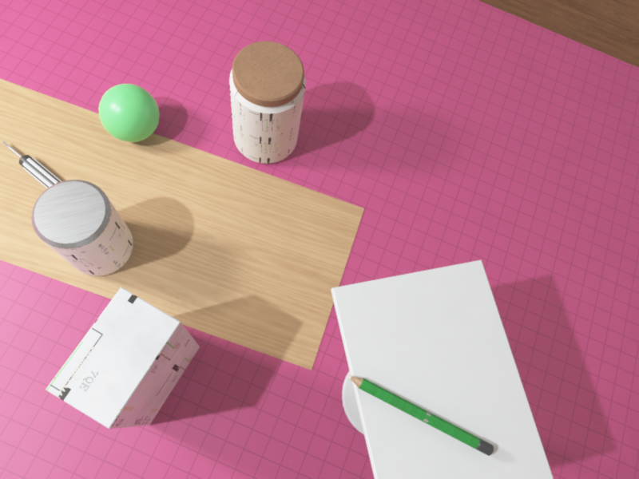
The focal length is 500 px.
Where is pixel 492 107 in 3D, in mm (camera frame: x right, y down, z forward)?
(253, -193, 738)

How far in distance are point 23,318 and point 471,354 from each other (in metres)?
0.479

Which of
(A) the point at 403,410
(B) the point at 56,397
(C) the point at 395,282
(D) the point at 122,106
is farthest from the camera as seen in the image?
(D) the point at 122,106

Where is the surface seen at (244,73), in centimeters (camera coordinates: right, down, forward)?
(-8.0, -17.8, 53.8)

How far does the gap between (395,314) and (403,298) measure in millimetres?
15

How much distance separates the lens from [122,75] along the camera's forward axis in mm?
680

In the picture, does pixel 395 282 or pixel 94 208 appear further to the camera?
pixel 94 208

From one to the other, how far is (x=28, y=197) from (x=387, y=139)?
463 millimetres

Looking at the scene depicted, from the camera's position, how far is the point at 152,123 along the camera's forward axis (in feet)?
2.016

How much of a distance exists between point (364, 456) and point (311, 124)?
423 mm

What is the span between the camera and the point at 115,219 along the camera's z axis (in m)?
0.523

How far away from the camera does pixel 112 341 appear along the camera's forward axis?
41.3cm

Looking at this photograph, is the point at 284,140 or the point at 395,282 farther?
the point at 284,140

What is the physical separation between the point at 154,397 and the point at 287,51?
386mm

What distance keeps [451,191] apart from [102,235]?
0.438 meters

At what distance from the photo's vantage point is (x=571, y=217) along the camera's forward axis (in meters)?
0.693

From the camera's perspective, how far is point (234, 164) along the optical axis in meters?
0.656

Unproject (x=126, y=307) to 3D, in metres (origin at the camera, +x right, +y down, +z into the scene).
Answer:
(-0.162, 0.057, 0.423)

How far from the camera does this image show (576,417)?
1.978 ft

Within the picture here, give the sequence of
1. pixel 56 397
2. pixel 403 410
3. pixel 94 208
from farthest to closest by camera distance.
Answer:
pixel 56 397 > pixel 94 208 > pixel 403 410

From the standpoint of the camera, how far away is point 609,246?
26.98 inches

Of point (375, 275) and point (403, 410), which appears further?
point (375, 275)

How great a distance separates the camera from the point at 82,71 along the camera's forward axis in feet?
2.215
